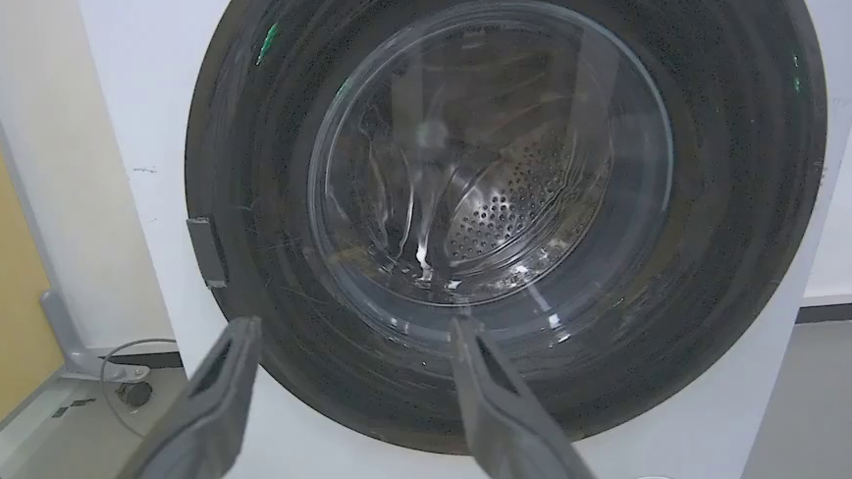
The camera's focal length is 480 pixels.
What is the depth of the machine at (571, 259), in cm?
43.7
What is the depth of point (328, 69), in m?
0.367
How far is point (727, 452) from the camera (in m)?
0.518
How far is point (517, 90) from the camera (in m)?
0.398
